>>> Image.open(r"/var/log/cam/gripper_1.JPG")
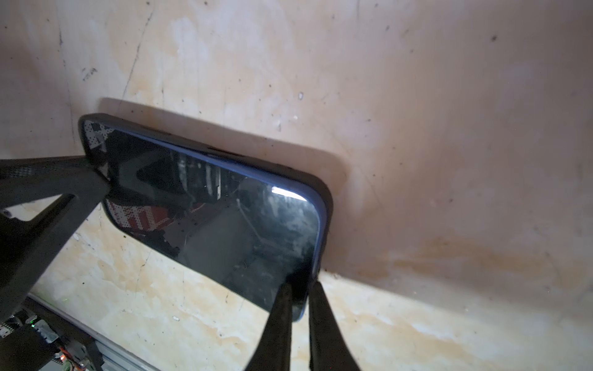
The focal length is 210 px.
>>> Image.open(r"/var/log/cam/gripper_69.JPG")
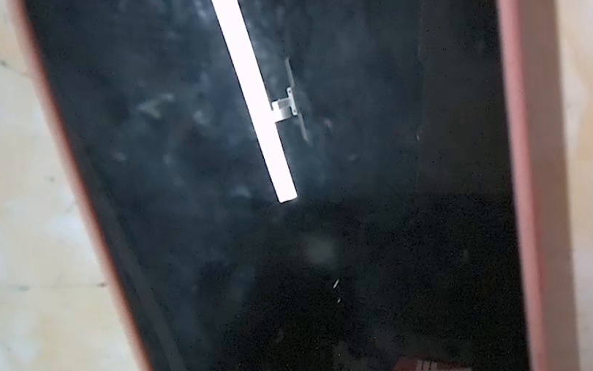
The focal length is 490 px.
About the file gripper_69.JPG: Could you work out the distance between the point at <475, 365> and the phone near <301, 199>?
4.3 centimetres
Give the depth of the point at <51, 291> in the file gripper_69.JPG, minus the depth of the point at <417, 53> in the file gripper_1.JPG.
5.1 centimetres
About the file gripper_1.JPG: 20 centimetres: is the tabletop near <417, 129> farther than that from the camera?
Nope
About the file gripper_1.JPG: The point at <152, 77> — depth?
10.2 centimetres
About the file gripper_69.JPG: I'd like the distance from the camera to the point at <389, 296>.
8.8 centimetres
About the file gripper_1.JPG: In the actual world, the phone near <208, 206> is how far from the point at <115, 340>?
29.3 centimetres
